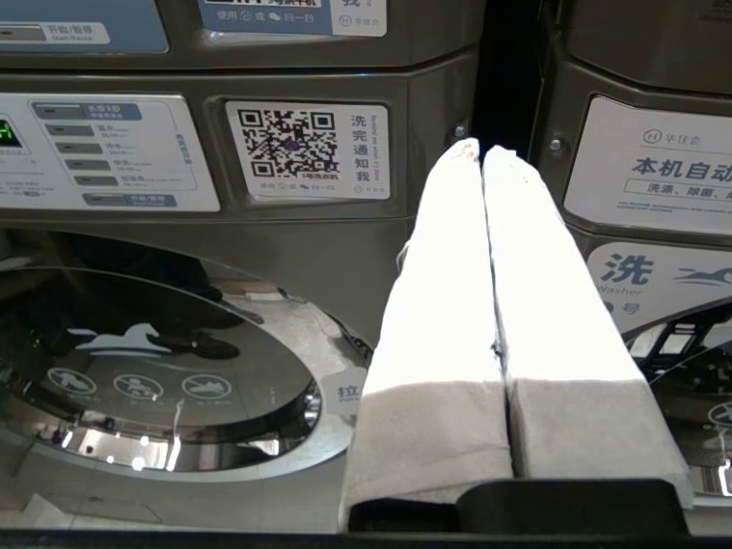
### the QR sticker, width
(in inches)
around 3.9 inches

### How far is the QR sticker from where the picture was taken? (in inches)
around 16.3 inches

